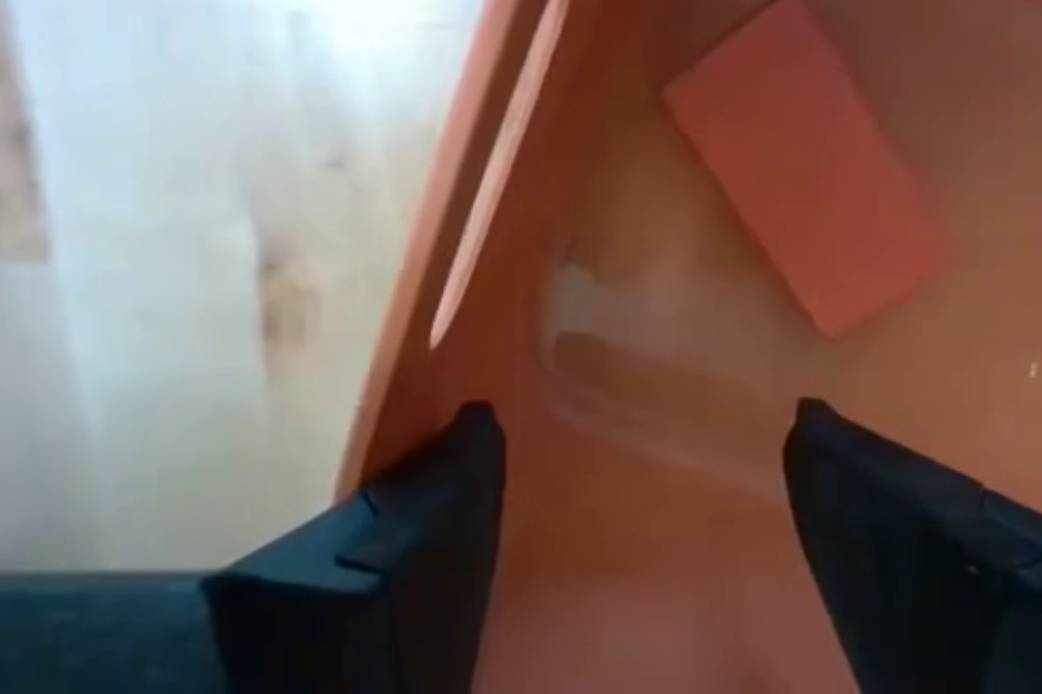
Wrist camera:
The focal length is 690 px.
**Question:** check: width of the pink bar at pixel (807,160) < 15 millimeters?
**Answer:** No

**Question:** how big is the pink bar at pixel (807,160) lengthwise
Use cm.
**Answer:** 6.7

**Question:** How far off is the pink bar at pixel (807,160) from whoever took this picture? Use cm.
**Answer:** 13.8

